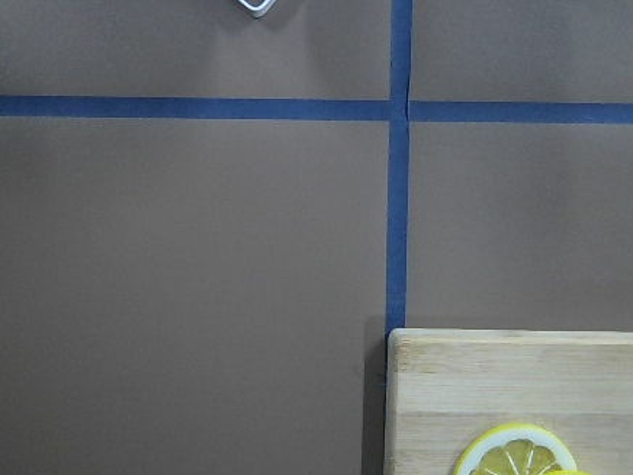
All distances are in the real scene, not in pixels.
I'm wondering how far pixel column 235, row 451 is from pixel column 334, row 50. 0.201 m
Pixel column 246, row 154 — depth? 0.322 m
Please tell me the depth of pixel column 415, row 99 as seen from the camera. 0.324 m
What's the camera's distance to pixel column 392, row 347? 0.326 m
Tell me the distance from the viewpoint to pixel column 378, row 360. 0.336 m
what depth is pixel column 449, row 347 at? 0.323 m
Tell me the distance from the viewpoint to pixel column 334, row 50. 0.320 m
